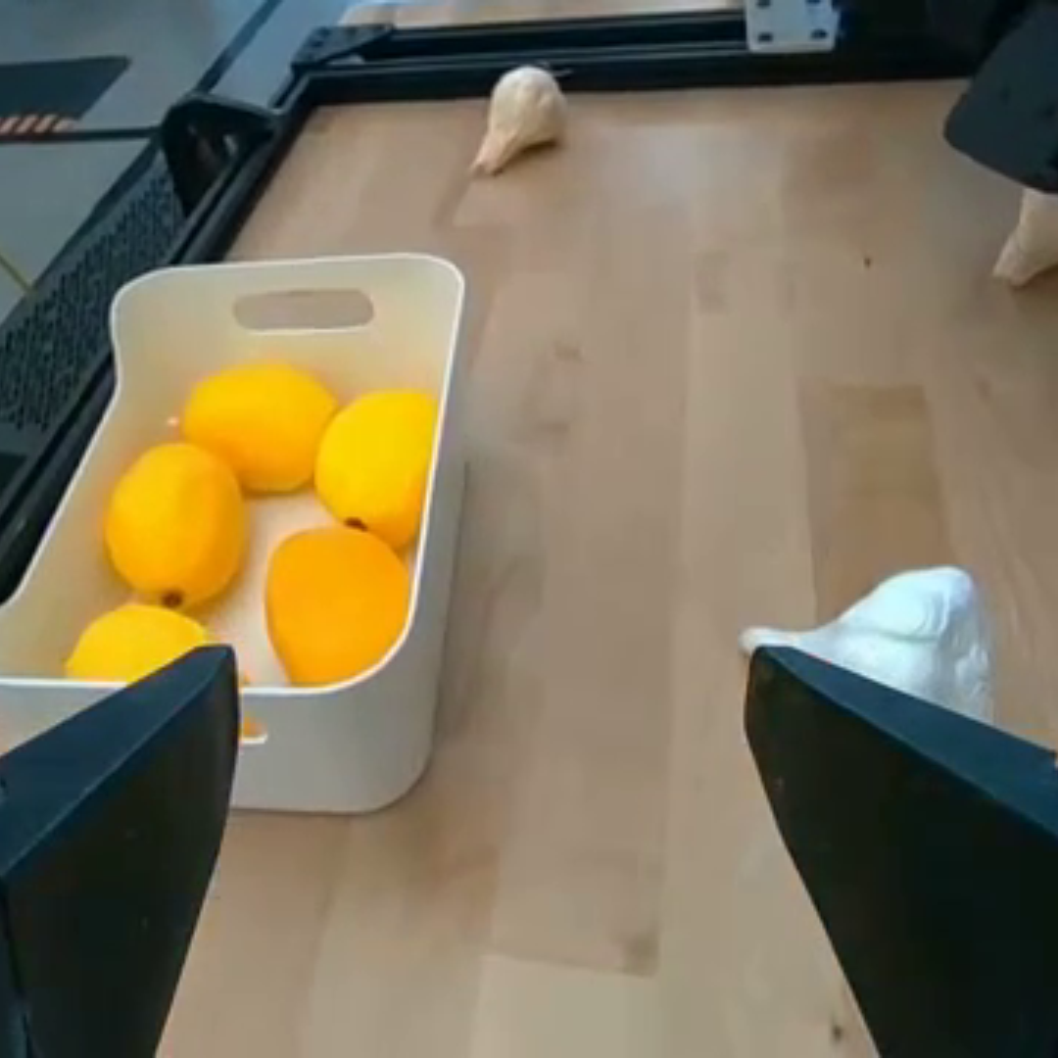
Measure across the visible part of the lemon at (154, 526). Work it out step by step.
Actual span ~ 5.0 cm
Opposite edges: (104, 526), (245, 526)
Apparent span = 245 - 104 = 141 px
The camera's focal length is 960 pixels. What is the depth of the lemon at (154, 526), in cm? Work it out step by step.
Depth = focal length * actual span / apparent span = 960 * 5.0 / 141 = 34.0 cm
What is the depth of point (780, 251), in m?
0.466
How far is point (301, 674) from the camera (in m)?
0.293
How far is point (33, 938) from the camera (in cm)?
6.2
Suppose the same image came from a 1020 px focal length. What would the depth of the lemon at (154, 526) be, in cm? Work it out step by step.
Depth = focal length * actual span / apparent span = 1020 * 5.0 / 141 = 36.2 cm
